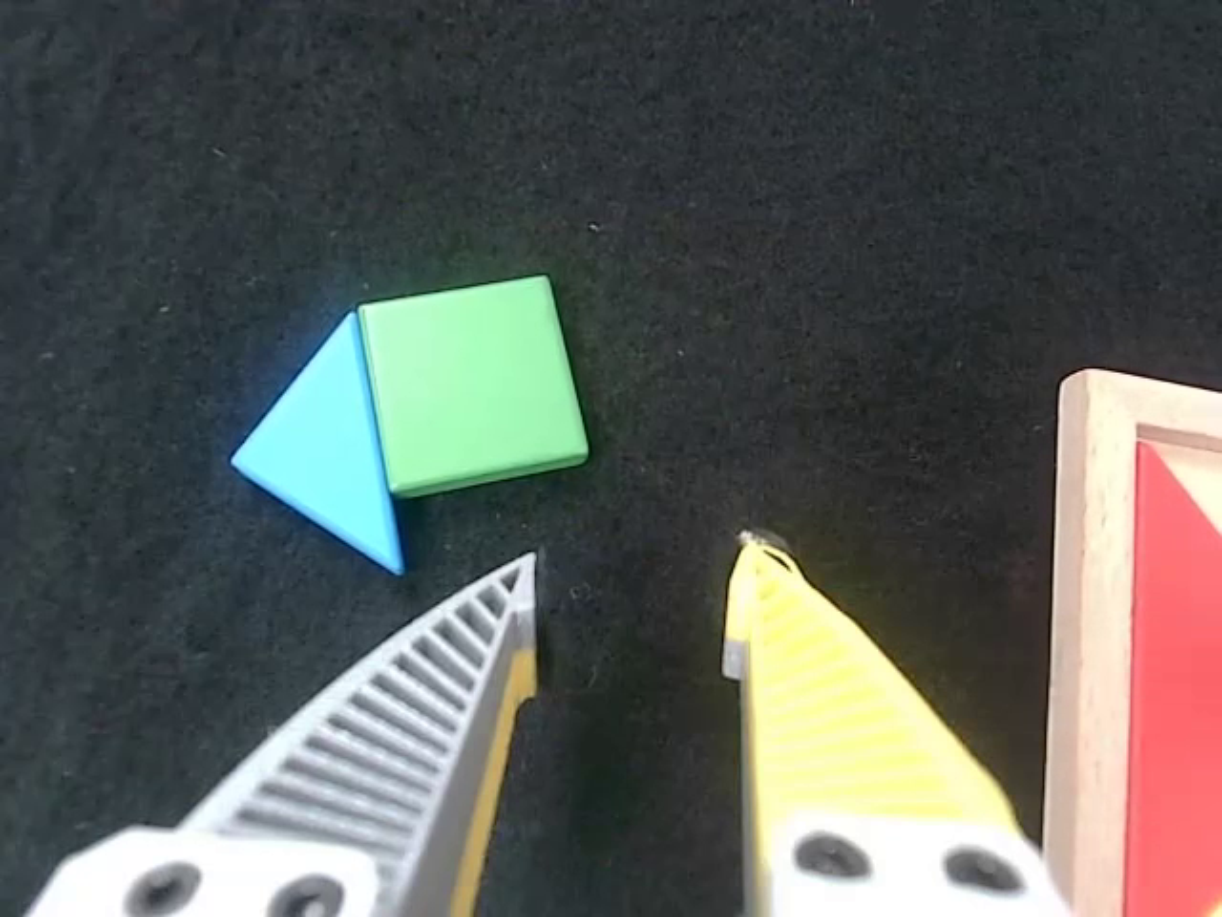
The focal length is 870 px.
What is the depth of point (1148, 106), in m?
0.19
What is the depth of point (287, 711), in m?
0.15
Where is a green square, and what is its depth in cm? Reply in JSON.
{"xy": [470, 383], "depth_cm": 15.3}
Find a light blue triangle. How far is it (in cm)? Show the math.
Pixel: (325, 455)
Edges: (238, 468), (379, 442)
Size in pixels = sqrt((379 - 238)^2 + (468 - 442)^2) = 143 px
Physical size: about 2.3 cm
Depth = focal length * physical size / size in pixels = 870 * 2.3 / 143 = 14.0 cm
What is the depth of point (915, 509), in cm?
16.6
